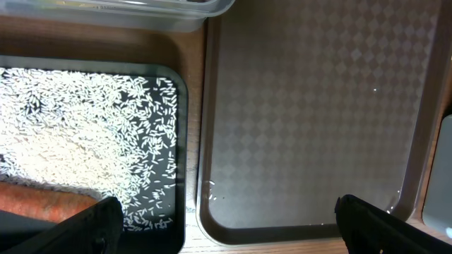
1. Work out how far the gripper fingertips are from the black tray at (x=160, y=240). Measure in cm. A rough figure will do. Spell it out.
nineteen centimetres
2. How far is the carrot from where the picture was taken? Measure in cm. A rough figure will do. Spell it out.
twenty-one centimetres
3. How far do the fingertips need to slide left or right to match up with the carrot? Measure in cm. A rough figure will do. Spell it out.
seventeen centimetres to the left
4. the 3d offset from hand to the brown serving tray at (x=327, y=67) in hand frame
Measure in cm. A rough figure will do. Spell it out.
twelve centimetres to the right, two centimetres up, twenty centimetres forward
